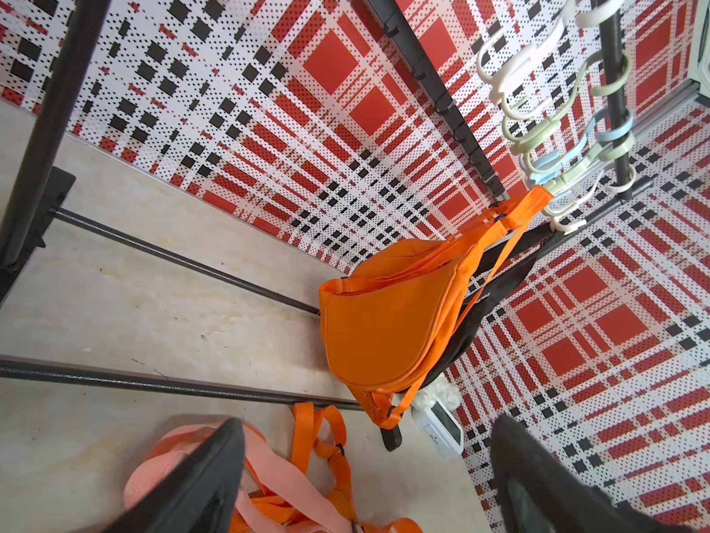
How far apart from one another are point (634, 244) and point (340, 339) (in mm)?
747

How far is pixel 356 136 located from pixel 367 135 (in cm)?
2.4

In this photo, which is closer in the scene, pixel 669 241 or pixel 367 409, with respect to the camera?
pixel 367 409

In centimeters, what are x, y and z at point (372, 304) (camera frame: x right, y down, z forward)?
(2.8, 5.5, 46.9)

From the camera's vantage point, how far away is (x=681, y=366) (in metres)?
0.589

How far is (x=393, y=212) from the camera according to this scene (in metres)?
0.799

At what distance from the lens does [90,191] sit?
1.427 ft

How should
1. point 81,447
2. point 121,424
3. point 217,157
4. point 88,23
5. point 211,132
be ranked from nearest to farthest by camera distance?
point 88,23 < point 81,447 < point 121,424 < point 211,132 < point 217,157

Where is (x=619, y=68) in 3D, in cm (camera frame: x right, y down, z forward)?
(27.2, -19.0, 29.5)

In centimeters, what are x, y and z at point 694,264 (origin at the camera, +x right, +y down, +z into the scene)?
(73.5, -0.4, 62.1)

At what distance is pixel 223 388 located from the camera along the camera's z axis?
0.404 metres

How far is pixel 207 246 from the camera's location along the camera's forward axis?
539mm

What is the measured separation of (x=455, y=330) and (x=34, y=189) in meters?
0.493

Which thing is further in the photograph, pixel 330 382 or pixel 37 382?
pixel 330 382

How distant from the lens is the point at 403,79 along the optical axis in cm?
55.1

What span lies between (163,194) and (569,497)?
2.046 feet

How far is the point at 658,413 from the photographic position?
591 mm

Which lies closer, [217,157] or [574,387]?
[217,157]

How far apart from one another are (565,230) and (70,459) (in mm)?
637

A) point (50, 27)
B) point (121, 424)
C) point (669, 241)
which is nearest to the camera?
point (121, 424)

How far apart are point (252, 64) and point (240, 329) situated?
397 millimetres

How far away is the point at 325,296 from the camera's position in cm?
53.9

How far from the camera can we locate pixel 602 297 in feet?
2.337
